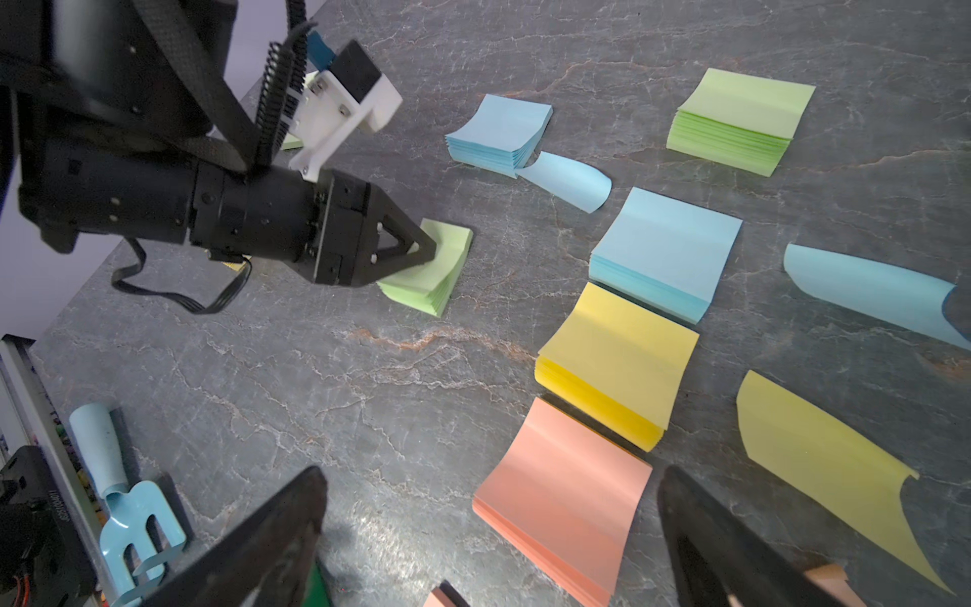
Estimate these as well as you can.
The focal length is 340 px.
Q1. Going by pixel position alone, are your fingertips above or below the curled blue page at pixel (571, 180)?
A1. Below

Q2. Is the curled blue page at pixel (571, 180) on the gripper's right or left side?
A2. right

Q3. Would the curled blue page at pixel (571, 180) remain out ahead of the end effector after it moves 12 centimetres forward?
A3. Yes

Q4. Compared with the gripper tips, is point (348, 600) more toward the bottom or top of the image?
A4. Bottom

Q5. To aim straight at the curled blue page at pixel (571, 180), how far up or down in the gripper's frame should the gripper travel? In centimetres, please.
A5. 3.9 up

